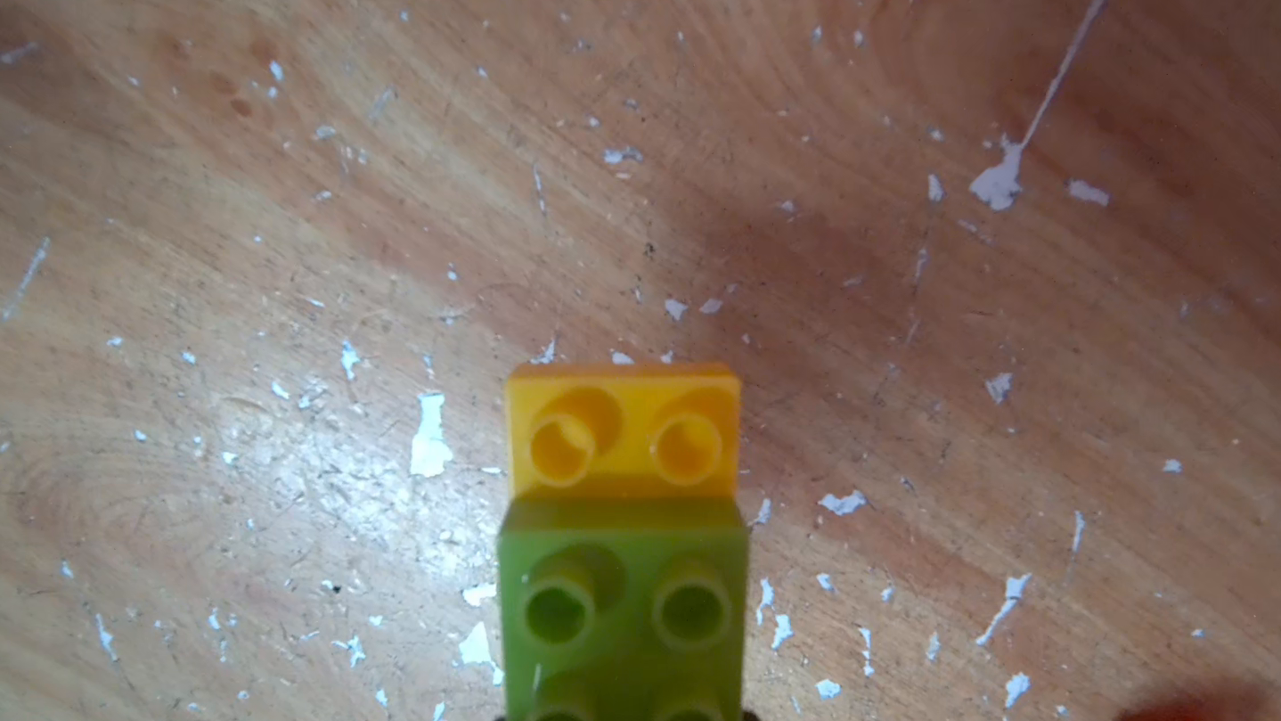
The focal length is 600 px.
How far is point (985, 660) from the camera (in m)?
0.159
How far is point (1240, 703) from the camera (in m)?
0.163
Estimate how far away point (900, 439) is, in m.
0.144
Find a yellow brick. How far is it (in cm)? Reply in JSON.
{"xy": [610, 432], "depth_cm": 7.6}
